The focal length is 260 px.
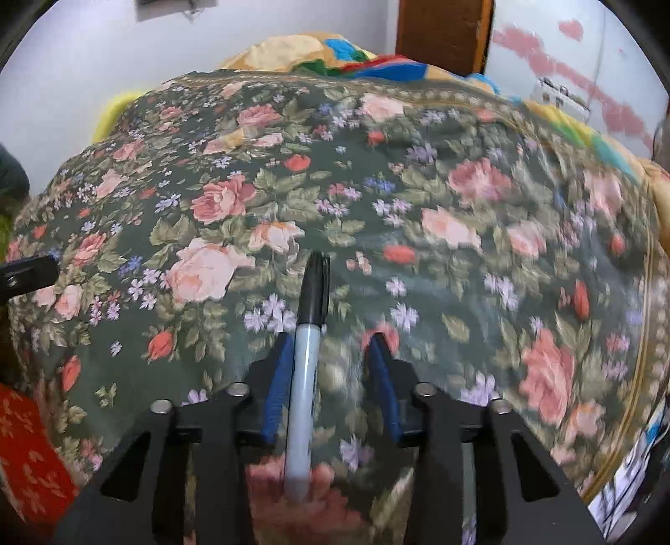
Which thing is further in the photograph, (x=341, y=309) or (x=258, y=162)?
(x=258, y=162)

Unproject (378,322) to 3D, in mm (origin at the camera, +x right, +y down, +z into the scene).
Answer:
(26, 23, 130)

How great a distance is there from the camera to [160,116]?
1.184ft

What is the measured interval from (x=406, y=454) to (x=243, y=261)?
14.0 cm

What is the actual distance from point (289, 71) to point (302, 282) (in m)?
0.438

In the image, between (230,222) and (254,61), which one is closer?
(230,222)

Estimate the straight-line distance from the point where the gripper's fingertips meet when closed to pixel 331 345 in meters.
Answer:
0.006

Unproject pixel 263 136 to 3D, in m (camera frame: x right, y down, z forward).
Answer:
(-0.075, -0.163, 0.261)

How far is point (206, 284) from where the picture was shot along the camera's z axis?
0.146m

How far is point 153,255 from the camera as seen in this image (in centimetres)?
16.1

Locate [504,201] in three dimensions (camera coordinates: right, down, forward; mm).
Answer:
(147, -63, 171)

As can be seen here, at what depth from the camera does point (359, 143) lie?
0.768ft

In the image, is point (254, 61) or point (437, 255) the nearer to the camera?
point (437, 255)

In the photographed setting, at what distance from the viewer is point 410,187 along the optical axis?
196 mm

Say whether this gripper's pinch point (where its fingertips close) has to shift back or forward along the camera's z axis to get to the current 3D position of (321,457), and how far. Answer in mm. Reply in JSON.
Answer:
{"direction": "back", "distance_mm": 37}

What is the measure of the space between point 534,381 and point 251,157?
0.296 m

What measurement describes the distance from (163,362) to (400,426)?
124mm

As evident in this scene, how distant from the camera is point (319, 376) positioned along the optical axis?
11.5 centimetres

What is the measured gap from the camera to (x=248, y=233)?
0.555 feet

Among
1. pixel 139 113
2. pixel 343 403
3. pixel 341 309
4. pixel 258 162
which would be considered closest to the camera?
pixel 343 403

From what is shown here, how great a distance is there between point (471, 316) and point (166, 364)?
17.3cm

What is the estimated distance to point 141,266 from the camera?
0.156 m

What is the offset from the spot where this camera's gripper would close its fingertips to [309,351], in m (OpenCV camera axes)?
(-0.009, -0.003, -0.015)

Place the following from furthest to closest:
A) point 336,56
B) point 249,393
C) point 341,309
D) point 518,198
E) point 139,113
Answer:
point 336,56 → point 139,113 → point 518,198 → point 341,309 → point 249,393

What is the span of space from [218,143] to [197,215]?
141mm

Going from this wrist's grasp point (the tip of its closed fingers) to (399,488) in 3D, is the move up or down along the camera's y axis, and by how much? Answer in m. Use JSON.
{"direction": "down", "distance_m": 0.056}

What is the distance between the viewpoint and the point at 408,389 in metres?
0.079
